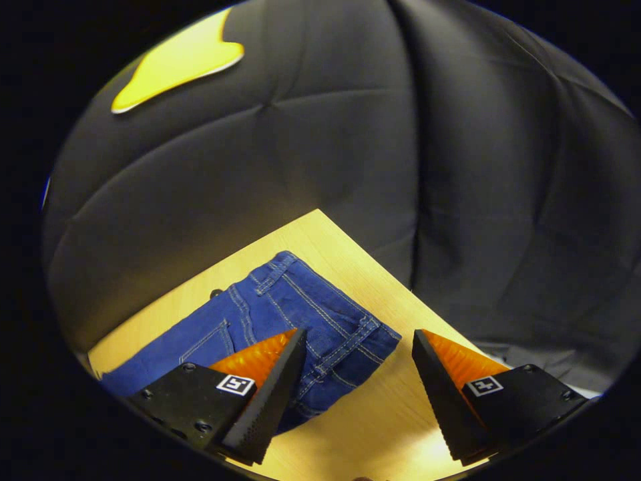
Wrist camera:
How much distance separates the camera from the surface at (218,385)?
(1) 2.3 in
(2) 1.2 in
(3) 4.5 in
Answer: (1) 2.3 in
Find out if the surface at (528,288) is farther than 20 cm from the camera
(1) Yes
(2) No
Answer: (1) Yes
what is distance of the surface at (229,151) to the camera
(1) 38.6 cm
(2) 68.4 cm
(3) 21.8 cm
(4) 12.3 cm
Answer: (3) 21.8 cm
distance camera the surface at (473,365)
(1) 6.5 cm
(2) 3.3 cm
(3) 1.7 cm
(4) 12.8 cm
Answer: (1) 6.5 cm
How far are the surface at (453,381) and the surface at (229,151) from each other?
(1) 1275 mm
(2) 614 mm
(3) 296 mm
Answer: (3) 296 mm
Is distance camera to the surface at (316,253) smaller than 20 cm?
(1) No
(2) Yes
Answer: (1) No
